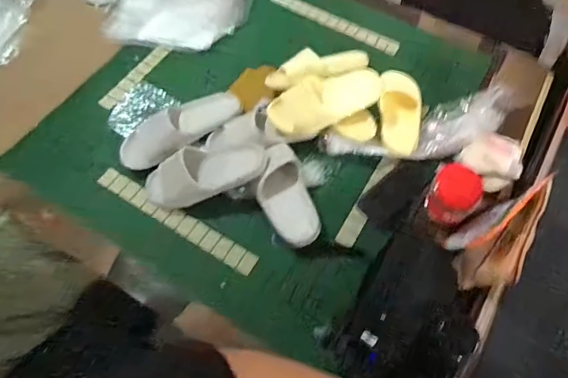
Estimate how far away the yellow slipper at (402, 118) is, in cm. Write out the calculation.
Edges: (402, 72), (396, 155)
Actual span across the line of sight: about 19.7 cm
Span in the image = sqrt((402 - 396)^2 + (155 - 72)^2) = 83 px
Focal length: about 430 px
Depth = focal length * actual span / span in the image = 430 * 19.7 / 83 = 102.1 cm
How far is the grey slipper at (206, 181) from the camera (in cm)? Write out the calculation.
Edges: (147, 195), (263, 148)
Actual span across the line of sight: about 26.5 cm
Span in the image = sqrt((263 - 147)^2 + (195 - 148)^2) = 125 px
Depth = focal length * actual span / span in the image = 430 * 26.5 / 125 = 91.2 cm
